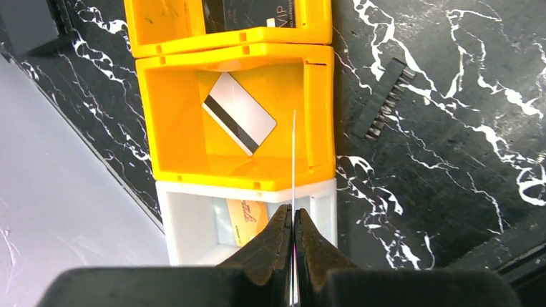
Q: What's the real length of the grey credit card near (x=230, y=105), longest dimension (mm)?
A: Estimated 86 millimeters.
